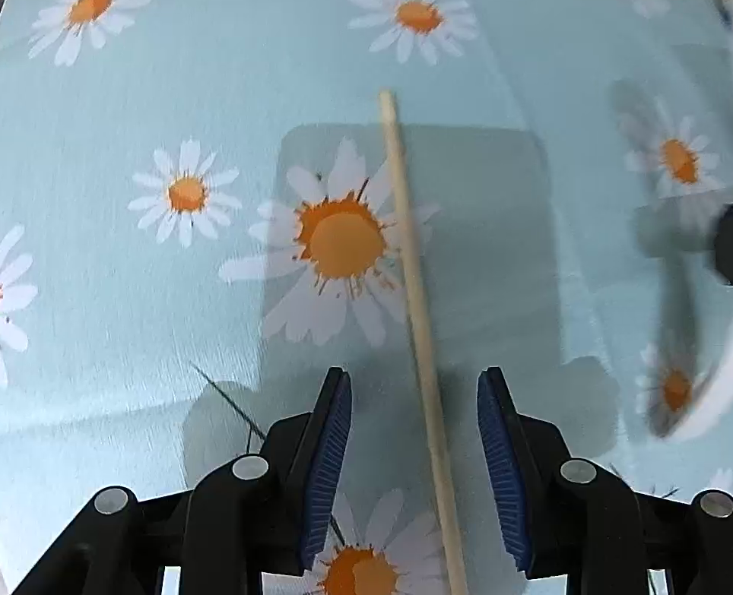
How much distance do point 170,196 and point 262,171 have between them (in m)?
0.03

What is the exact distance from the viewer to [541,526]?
0.229 ft

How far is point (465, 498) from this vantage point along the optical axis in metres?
0.13

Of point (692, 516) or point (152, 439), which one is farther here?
point (152, 439)

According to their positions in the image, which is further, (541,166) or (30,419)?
(541,166)

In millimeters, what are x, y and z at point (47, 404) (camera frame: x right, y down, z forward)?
(-103, 36, 123)

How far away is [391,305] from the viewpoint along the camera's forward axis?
143 millimetres

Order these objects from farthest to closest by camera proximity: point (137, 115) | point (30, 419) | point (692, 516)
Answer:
point (137, 115) → point (30, 419) → point (692, 516)

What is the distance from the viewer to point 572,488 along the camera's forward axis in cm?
7.2

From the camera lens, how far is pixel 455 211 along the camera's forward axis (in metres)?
0.15

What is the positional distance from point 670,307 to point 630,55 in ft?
0.42

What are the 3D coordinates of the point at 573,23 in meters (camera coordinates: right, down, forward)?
(0.098, -0.133, 0.183)

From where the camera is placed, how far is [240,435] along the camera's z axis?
0.13 m

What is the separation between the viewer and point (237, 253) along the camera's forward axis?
0.14 m

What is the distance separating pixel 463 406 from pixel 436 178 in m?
0.07

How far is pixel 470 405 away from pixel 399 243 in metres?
0.06

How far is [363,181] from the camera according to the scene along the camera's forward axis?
15.2cm

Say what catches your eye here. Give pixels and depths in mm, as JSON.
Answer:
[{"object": "single wooden chopstick", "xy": [423, 351], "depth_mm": 141}, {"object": "desk", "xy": [126, 289], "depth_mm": 135}]
